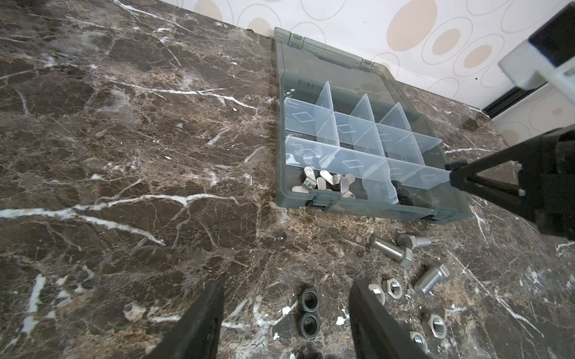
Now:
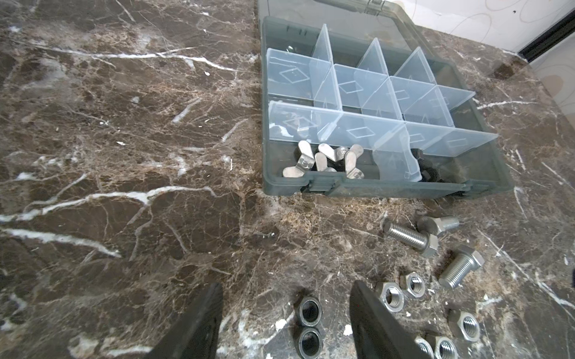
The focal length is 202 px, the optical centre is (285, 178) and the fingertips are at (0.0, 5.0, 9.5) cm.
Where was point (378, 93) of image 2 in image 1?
[367, 135]
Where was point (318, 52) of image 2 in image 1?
[321, 101]
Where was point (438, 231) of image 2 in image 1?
[413, 246]
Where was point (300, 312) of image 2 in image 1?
[303, 301]
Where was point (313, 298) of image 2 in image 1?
[313, 291]
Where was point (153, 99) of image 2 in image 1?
[193, 125]
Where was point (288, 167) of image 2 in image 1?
[296, 186]
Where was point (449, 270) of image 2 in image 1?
[422, 280]
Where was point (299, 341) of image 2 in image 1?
[301, 323]
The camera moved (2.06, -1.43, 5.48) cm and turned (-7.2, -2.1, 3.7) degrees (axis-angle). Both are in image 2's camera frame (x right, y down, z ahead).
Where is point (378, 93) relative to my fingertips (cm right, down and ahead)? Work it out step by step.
Match in image 1: (367, 135)
Lens distortion: small
With the camera's turn undone = (367, 135) rotated by (7.2, 2.1, -3.7) degrees = (375, 101)
Disparity in y = 101 − 93 = 8 px, too small to triangulate
Depth by eye ≈ 25.0 cm
Right of the camera ≈ 11.6 cm
Down from the camera ≈ -9.9 cm
Offset = (right, down, depth) − fingertips = (11.6, -9.9, 25.0) − (0.0, 5.0, 9.5) = (11.6, -14.9, 15.5) cm
Would the fingertips close on that exact spot? no
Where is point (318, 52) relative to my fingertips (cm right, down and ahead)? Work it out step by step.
Match in image 1: (321, 101)
Lens distortion: small, but non-square pixels can throw off triangulation
Depth by eye ≈ 25.8 cm
Right of the camera ≈ 4.3 cm
Down from the camera ≈ -15.1 cm
Offset = (right, down, depth) − fingertips = (4.3, -15.1, 25.8) − (0.0, 5.0, 9.5) = (4.3, -20.1, 16.3) cm
Would the fingertips close on that exact spot? no
